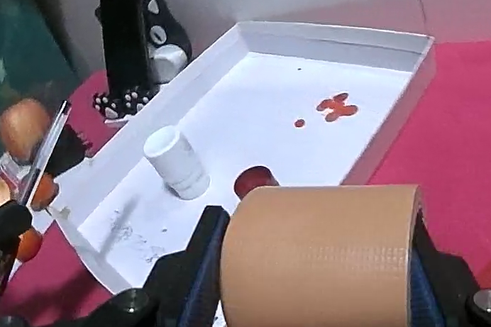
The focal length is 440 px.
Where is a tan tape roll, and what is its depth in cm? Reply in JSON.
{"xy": [313, 262], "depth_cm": 9.6}
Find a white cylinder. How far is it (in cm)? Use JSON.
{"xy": [167, 150], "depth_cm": 32.3}
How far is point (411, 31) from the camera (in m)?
0.422
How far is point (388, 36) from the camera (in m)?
0.389
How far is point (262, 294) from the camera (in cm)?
9.7
